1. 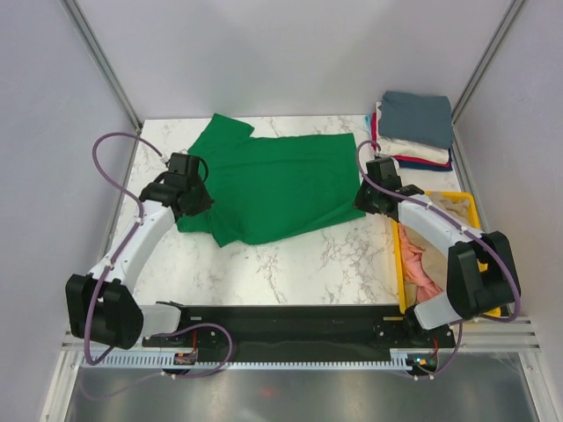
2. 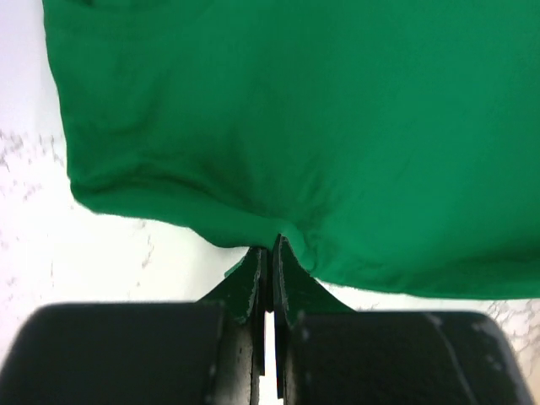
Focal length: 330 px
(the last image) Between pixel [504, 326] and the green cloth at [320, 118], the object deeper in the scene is pixel [504, 326].
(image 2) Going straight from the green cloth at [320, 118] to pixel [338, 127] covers 1.9 cm.
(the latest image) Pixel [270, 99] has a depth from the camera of 25.7 cm.
